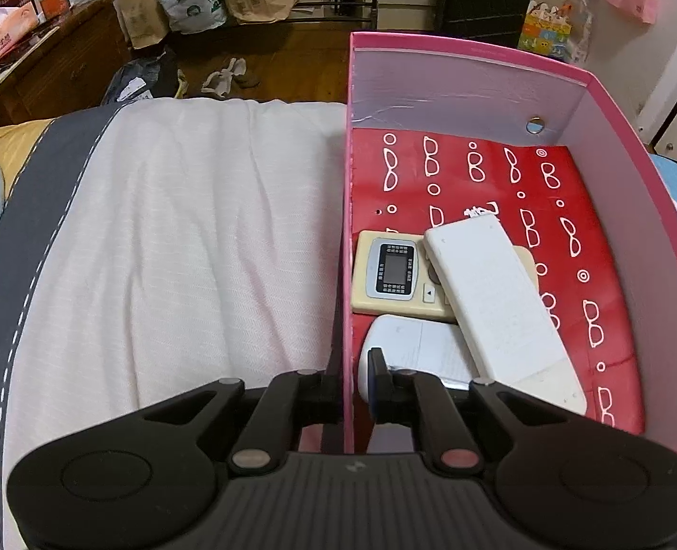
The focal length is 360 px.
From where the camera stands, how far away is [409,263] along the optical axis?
0.230 meters

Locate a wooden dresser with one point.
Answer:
[39, 59]

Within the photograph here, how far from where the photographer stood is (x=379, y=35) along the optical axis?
0.217 metres

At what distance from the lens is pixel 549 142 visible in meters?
0.283

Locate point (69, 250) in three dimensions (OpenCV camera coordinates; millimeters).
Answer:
(-262, -24, 275)

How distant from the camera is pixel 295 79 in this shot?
1.102 meters

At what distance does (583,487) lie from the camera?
44 millimetres

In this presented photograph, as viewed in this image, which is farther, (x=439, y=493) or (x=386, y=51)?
(x=386, y=51)

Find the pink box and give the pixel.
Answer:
(346,283)

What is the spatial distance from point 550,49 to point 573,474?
187.0 cm

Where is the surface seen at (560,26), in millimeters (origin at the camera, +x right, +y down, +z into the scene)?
(1003, -1150, 1096)

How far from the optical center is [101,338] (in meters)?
0.236

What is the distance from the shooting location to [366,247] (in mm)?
238

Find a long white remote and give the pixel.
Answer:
[497,303]

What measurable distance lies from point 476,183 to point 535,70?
0.373 ft

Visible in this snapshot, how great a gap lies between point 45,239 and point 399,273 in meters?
0.355

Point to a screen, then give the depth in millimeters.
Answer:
(391, 272), 228 millimeters

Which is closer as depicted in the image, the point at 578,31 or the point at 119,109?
the point at 119,109

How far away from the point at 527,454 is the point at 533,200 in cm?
25.7

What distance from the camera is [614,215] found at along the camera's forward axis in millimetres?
212

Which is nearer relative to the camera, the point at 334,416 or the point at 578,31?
the point at 334,416
